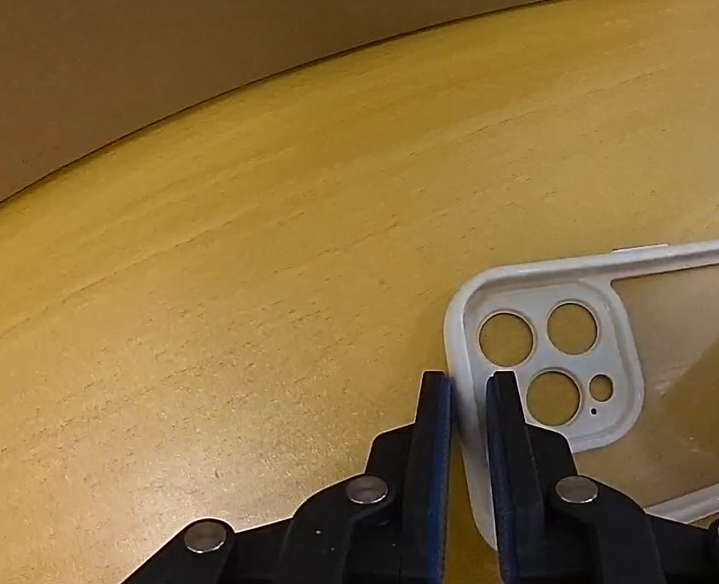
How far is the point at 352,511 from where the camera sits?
0.244ft

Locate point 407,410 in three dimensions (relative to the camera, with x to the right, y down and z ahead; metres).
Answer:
(0.012, 0.031, 0.133)

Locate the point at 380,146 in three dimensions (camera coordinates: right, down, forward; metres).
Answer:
(0.006, -0.046, 0.161)

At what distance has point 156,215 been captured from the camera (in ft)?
0.524

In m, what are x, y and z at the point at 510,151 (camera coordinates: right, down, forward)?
(0.047, -0.044, 0.156)

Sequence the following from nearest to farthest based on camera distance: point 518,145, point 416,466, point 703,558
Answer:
point 703,558, point 416,466, point 518,145

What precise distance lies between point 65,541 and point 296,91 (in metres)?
0.165

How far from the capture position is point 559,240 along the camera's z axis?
5.69 inches

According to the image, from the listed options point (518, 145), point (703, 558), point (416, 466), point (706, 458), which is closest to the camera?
point (703, 558)

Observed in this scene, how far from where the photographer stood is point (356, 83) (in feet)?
0.558

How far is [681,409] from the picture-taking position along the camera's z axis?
12.4 centimetres

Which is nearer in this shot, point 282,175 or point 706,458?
point 706,458

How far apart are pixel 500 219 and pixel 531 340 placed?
38 mm

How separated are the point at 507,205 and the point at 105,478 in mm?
145

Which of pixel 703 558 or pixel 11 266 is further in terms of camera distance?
pixel 11 266

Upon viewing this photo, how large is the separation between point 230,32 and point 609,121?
12.8 cm

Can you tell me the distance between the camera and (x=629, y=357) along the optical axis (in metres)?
0.128

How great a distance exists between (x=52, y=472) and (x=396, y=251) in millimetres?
127

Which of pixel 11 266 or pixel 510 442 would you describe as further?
pixel 11 266

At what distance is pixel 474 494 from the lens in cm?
12.2

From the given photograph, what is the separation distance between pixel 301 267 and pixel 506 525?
0.313 ft

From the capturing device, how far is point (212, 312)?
147 millimetres

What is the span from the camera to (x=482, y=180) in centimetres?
15.3
